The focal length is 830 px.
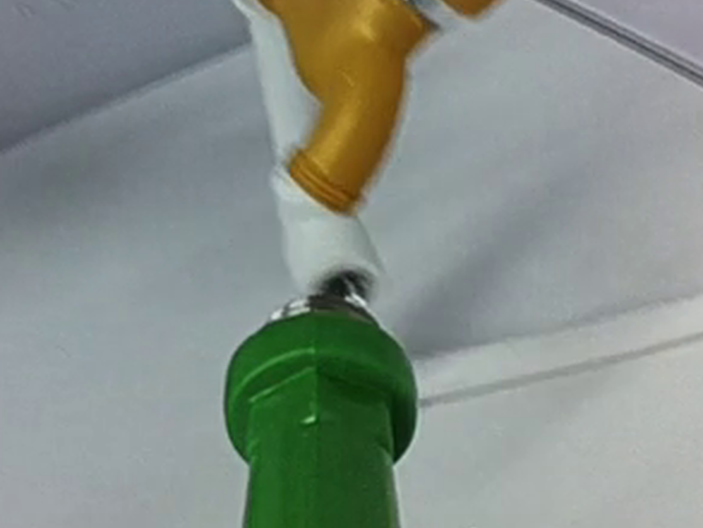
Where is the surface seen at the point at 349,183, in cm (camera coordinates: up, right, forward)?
(1.9, -0.1, 19.1)

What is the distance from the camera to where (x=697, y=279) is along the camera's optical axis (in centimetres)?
52.3

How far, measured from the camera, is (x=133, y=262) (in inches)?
22.90

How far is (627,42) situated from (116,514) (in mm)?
619

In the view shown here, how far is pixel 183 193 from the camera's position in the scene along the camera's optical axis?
636mm

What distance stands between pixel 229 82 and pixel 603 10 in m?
0.387

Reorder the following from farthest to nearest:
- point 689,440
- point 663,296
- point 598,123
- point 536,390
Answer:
point 598,123 > point 663,296 > point 536,390 > point 689,440

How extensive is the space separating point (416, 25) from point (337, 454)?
0.120 meters

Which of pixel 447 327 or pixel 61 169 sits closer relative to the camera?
pixel 447 327

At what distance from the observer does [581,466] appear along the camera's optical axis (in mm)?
436

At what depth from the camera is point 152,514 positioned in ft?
1.435

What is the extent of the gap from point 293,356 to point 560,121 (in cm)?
59.2

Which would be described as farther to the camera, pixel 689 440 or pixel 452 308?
pixel 452 308

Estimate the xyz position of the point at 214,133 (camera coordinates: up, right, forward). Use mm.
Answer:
(110, -116, 690)

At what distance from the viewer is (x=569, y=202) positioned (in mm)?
589

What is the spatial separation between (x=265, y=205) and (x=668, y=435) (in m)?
0.332

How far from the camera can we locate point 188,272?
1.875 ft

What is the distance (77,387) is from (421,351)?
217mm

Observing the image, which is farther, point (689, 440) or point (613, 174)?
point (613, 174)

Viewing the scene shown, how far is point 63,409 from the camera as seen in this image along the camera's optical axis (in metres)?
0.492

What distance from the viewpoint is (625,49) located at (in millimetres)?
728

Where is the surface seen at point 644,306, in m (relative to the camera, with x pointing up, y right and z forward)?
(-0.030, 0.188, 0.512)

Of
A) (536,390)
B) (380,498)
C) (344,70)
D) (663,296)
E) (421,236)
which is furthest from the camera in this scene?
(421,236)
